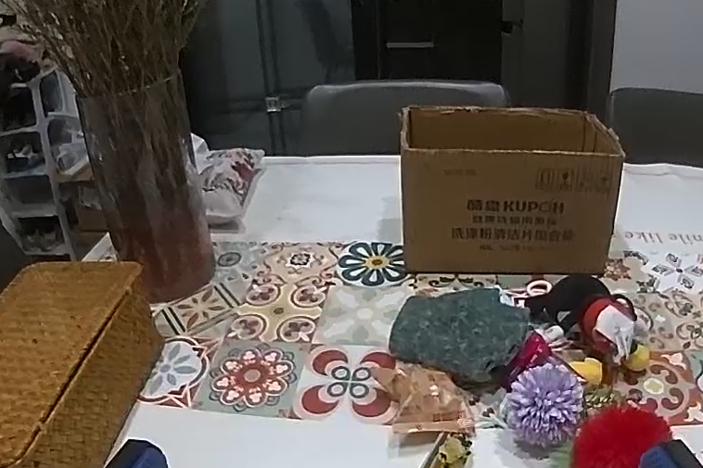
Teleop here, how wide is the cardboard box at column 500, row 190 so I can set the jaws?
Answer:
23.1 centimetres
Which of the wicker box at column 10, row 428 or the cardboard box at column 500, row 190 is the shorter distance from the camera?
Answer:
The wicker box
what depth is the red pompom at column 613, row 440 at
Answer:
36.4 centimetres
